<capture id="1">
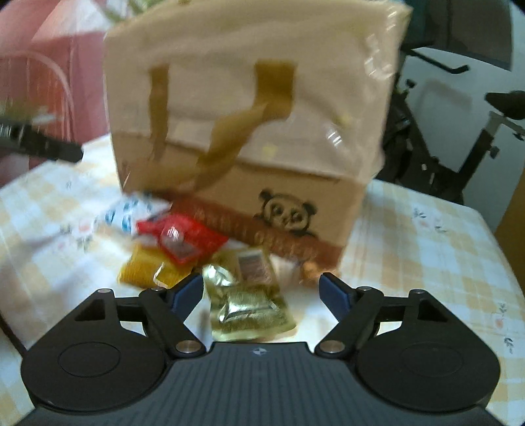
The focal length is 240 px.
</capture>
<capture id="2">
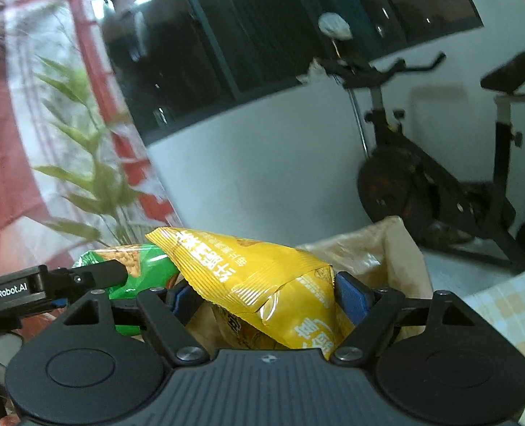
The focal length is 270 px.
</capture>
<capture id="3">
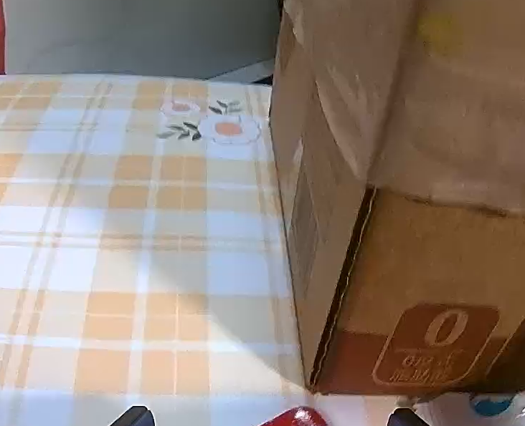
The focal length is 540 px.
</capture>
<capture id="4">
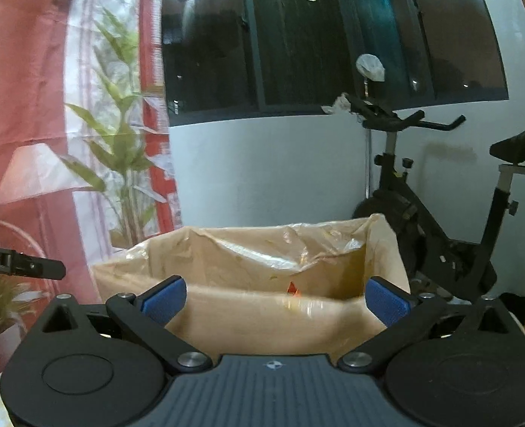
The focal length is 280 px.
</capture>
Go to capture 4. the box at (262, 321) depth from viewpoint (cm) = 18
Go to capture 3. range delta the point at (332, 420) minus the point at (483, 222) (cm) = 4
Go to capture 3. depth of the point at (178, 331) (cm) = 19
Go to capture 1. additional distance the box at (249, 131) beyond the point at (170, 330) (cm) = 10
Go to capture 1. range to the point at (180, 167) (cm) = 21
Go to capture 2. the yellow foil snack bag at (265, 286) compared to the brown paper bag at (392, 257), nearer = yellow foil snack bag
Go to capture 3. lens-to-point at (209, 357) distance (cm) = 19
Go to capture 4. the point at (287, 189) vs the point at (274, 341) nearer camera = point at (274, 341)
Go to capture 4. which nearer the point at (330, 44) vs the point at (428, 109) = point at (428, 109)
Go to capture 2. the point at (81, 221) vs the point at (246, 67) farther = point at (246, 67)
